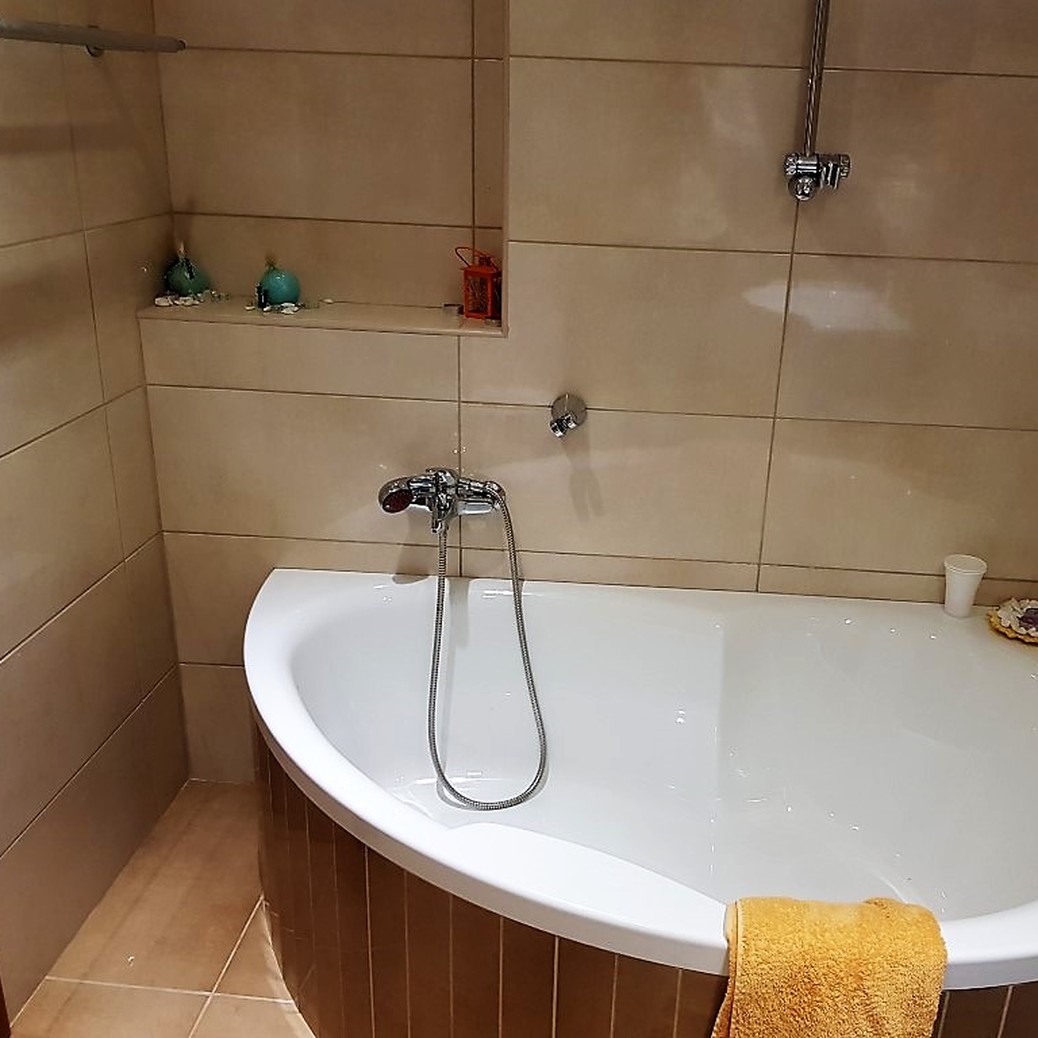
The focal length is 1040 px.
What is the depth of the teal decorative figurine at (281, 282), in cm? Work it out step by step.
Edges: (271, 257), (271, 308)
True size: about 9.9 cm
Size in the image = 308 - 257 = 51 px
Distance from the camera = focal length * true size / size in the image = 1040 * 9.9 / 51 = 201.9 cm
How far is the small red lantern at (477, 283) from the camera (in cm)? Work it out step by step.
Edges: (476, 248), (484, 321)
True size: about 14.2 cm
Size in the image = sqrt((484 - 476)^2 + (321 - 248)^2) = 73 px
Distance from the camera = focal length * true size / size in the image = 1040 * 14.2 / 73 = 202.3 cm
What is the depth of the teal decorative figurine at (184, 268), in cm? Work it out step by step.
Edges: (180, 243), (180, 298)
True size: about 11.0 cm
Size in the image = 298 - 243 = 55 px
Distance from the camera = focal length * true size / size in the image = 1040 * 11.0 / 55 = 208.0 cm
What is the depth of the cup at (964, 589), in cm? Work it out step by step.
Edges: (964, 554), (964, 617)
True size: about 12.2 cm
Size in the image = 617 - 554 = 63 px
Distance from the camera = focal length * true size / size in the image = 1040 * 12.2 / 63 = 201.4 cm
